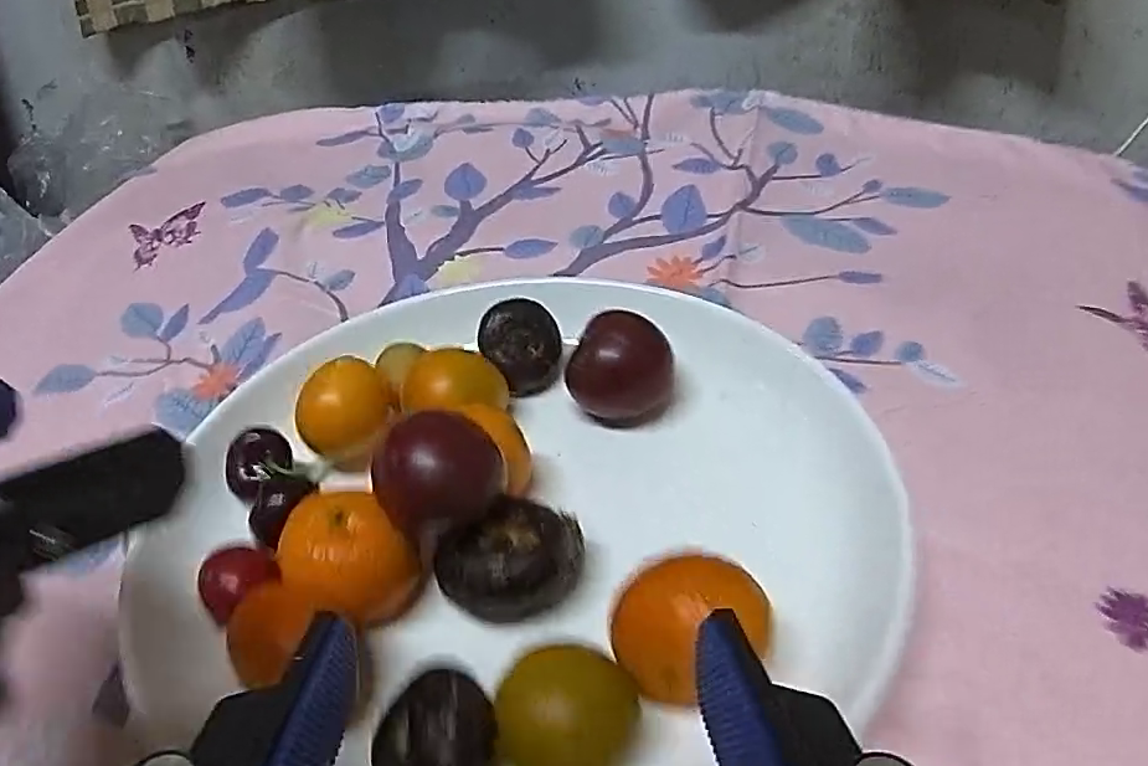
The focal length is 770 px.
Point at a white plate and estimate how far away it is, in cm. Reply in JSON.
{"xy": [768, 464], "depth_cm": 25.8}
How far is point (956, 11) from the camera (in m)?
0.71
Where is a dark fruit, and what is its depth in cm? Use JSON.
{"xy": [513, 565], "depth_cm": 21.5}
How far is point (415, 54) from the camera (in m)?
0.96
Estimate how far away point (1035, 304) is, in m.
0.31
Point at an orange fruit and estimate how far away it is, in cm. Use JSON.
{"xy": [340, 554], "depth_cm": 21.4}
